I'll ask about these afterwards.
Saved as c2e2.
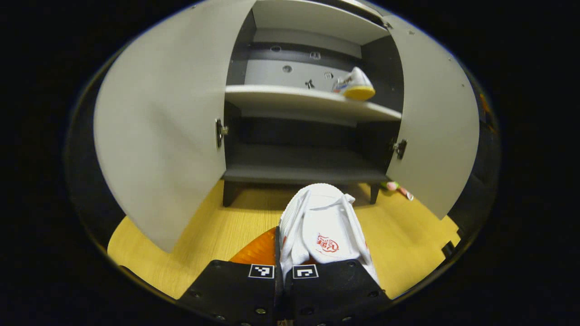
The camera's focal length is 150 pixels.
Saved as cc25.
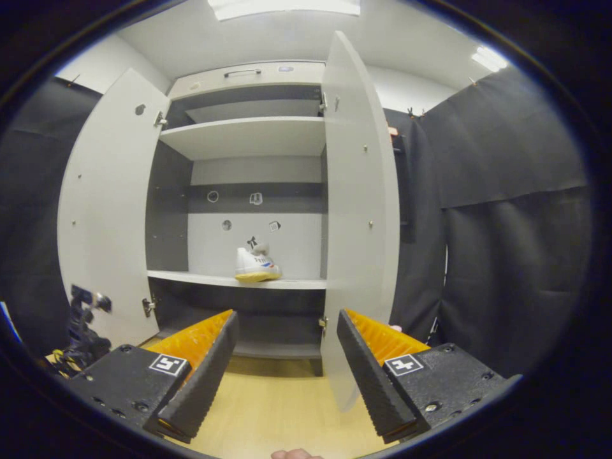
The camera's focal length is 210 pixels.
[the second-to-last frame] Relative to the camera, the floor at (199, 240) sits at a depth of 23.5 cm.
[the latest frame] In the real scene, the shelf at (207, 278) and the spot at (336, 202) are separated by 34.7 cm, point to point.
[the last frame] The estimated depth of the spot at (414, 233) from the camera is 96.3 cm.
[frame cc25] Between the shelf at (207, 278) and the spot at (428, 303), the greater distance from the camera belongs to the spot at (428, 303).
